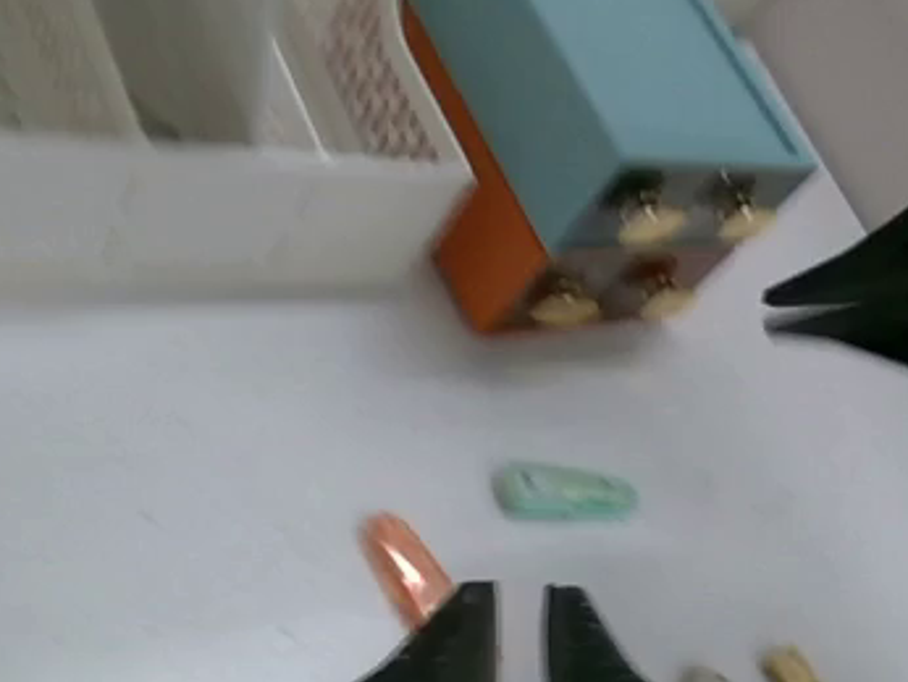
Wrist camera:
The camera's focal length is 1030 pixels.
[INFO] required lateral move for the orange marker: Left.
[INFO] the teal box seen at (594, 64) distance along gripper axis: 391 millimeters.
[INFO] the orange marker approach-axis distance ahead of gripper: 180 millimeters.
[INFO] side shift to align with the teal box: Right: 27 millimeters.
